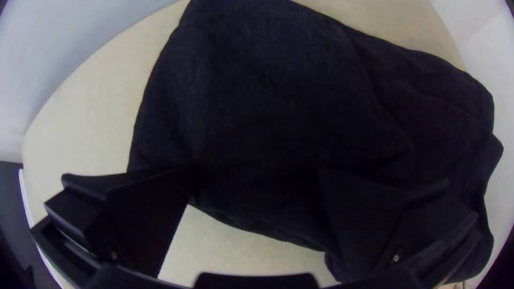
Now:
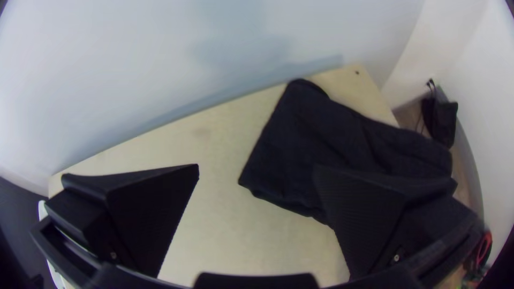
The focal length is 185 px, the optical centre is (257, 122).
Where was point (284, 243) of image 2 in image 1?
hidden
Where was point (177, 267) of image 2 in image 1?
hidden
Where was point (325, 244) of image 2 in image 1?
hidden
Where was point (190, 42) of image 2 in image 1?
out of view
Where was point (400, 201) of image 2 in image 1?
on the gripper
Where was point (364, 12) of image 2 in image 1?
out of view
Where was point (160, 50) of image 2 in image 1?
out of view
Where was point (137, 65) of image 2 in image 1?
out of view
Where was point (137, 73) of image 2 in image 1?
out of view
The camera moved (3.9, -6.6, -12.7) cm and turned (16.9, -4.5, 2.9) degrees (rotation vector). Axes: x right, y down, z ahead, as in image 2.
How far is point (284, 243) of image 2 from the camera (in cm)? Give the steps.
In image 1: hidden, so can't triangulate
Estimated depth: about 20.3 cm
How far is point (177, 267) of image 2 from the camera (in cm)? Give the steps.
In image 1: hidden, so can't triangulate
Estimated depth: about 20.5 cm
